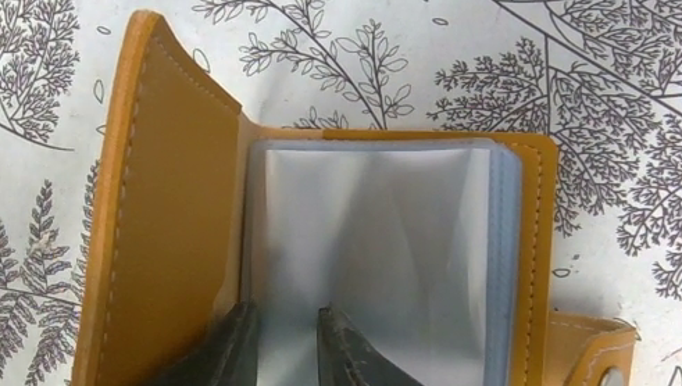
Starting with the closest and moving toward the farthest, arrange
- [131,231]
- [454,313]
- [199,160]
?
[131,231], [199,160], [454,313]

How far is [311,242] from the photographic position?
0.500 feet

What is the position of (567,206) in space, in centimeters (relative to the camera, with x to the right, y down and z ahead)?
(5.5, 0.4, 15.1)

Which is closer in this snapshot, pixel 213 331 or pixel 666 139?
pixel 213 331

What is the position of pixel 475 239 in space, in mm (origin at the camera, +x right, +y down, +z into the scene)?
(31, 11, 144)

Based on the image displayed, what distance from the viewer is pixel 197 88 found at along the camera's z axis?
0.106 meters

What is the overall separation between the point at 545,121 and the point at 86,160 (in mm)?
127

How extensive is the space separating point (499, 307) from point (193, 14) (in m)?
0.116

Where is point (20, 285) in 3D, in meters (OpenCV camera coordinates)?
(-0.098, 0.028, 0.174)

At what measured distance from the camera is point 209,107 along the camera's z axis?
0.368 feet

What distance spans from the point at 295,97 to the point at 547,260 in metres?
0.077

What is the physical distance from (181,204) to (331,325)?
0.042 m

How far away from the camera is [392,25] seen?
0.164m

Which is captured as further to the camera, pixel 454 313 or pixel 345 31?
pixel 345 31

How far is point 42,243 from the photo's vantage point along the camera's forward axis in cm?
17.4

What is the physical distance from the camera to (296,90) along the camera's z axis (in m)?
0.166

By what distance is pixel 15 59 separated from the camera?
183 millimetres

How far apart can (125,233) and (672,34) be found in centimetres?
13.6

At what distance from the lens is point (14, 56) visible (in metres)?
0.183

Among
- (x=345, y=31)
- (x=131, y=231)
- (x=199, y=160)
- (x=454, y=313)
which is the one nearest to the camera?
(x=131, y=231)

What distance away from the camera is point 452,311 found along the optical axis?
5.68 inches

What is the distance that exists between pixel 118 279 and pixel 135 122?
2.2 cm

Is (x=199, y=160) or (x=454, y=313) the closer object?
(x=199, y=160)
